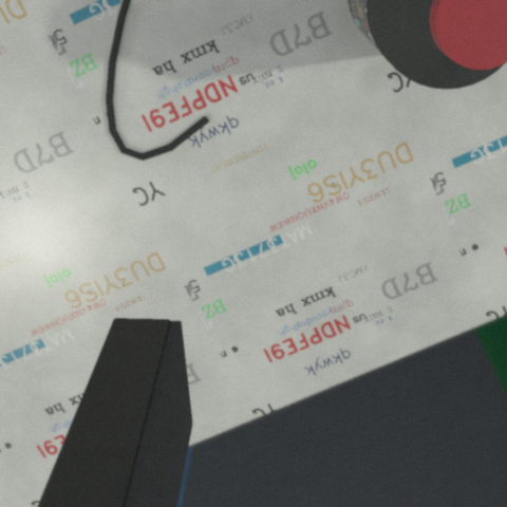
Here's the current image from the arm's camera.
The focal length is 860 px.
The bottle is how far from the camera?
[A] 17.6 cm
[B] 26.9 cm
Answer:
[B]
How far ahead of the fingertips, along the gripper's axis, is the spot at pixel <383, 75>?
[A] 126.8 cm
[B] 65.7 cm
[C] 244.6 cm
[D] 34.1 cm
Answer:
[D]
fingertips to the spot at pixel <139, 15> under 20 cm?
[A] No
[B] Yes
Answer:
[A]
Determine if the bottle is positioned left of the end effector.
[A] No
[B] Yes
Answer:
[A]
